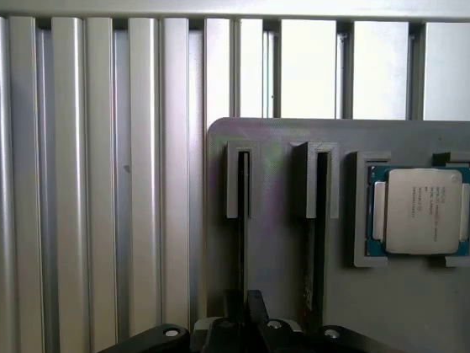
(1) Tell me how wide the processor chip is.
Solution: 3.9 cm.
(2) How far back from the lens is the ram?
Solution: 15.8 cm.
